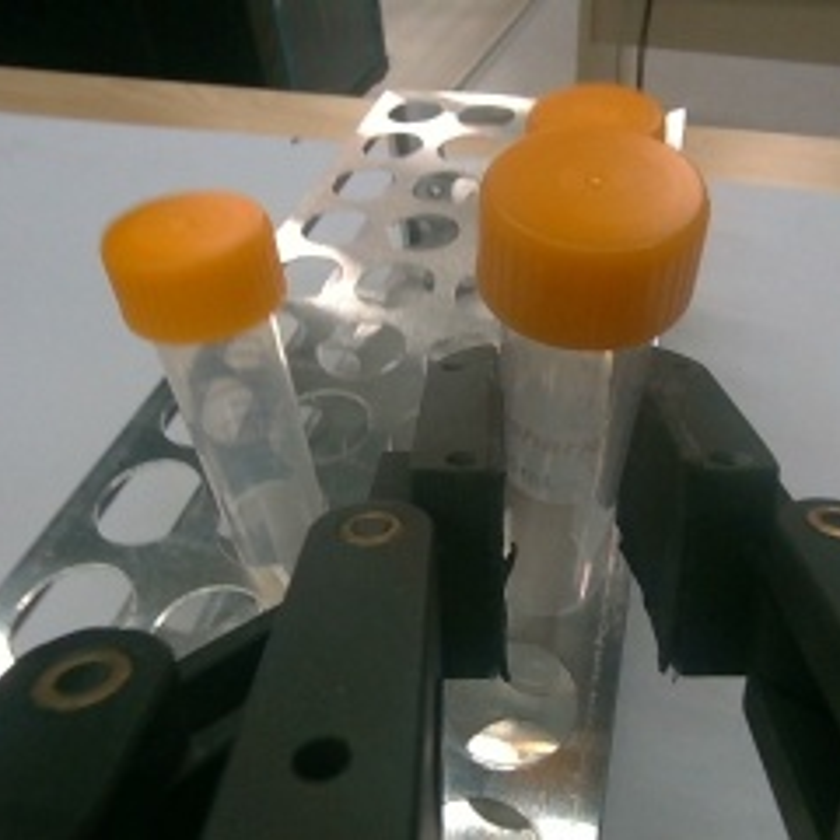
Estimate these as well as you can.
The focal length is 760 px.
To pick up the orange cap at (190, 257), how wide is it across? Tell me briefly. Just about 20 millimetres.
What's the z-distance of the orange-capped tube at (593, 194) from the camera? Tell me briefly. Looks like 60 millimetres.
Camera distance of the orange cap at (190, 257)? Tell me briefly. Approximately 92 millimetres.
